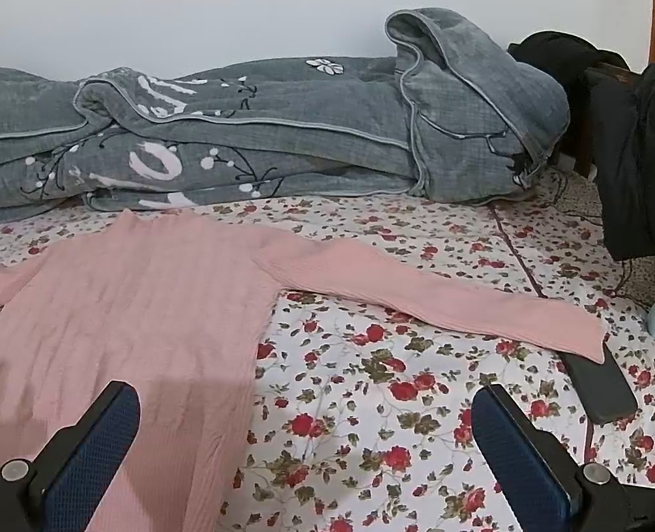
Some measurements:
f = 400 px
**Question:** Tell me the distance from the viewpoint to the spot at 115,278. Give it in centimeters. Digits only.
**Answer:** 46.0

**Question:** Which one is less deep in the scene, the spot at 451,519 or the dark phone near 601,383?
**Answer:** spot at 451,519

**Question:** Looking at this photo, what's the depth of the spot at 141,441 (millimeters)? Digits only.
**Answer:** 276

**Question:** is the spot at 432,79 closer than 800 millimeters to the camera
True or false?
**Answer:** true

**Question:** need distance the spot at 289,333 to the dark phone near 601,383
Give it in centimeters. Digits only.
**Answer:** 32.7

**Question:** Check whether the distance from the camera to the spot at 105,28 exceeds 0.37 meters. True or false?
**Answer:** true

